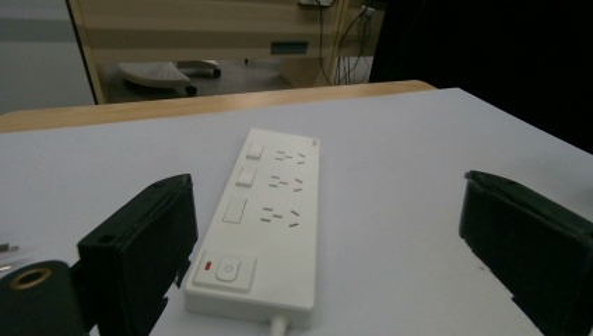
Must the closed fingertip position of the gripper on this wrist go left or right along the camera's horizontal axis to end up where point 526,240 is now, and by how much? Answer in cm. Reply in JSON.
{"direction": "right", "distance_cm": 4.4}

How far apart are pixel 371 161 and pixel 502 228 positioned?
0.315m

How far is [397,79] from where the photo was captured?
1469 millimetres

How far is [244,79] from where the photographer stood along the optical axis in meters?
2.057

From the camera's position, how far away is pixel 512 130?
1.739 ft

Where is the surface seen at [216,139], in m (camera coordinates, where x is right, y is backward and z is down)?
(-0.100, -0.378, -0.036)

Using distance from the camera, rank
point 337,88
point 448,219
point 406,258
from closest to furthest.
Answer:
point 406,258 → point 448,219 → point 337,88

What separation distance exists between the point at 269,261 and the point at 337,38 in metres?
1.634

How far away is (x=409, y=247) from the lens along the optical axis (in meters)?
0.281

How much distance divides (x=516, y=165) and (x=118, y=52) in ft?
4.556

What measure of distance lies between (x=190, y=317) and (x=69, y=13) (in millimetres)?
1312

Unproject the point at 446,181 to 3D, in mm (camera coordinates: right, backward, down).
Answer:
(186, -376, 16)

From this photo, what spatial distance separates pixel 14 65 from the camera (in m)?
1.056

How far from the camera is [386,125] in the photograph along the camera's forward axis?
47.6 cm

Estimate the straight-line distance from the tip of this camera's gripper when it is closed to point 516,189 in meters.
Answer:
0.059

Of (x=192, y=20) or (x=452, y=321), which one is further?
(x=192, y=20)

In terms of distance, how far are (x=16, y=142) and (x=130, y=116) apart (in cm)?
13.3

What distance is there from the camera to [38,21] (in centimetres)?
102.4

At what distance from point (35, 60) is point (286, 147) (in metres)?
1.232

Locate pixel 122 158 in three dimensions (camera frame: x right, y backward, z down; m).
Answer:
(-0.186, -0.322, -0.010)

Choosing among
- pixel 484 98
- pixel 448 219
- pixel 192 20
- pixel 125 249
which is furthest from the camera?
pixel 192 20

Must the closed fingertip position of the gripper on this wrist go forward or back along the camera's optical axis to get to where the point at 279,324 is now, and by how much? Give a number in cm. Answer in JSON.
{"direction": "forward", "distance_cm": 8.4}

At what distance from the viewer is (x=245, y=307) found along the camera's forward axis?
199 millimetres

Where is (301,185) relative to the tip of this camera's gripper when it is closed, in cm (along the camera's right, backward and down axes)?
(-0.5, -17.8, 0.9)

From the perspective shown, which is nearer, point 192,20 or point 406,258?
point 406,258

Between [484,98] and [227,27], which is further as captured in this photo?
[227,27]

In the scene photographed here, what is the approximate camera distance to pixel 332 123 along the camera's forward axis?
1.486ft
